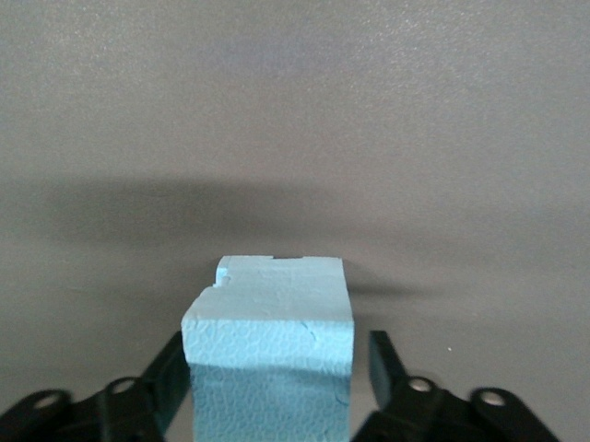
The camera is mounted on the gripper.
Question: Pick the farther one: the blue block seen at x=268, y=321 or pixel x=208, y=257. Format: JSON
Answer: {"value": "pixel x=208, y=257"}

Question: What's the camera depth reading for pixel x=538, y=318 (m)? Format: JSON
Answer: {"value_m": 0.184}

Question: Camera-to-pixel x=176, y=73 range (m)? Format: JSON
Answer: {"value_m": 0.157}

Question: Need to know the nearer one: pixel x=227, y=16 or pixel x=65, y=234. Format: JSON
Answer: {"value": "pixel x=227, y=16"}

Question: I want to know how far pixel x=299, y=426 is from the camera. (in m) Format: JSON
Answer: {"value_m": 0.125}

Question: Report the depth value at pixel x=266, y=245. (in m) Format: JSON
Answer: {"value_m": 0.176}

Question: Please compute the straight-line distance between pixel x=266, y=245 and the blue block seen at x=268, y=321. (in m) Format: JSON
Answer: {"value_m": 0.064}

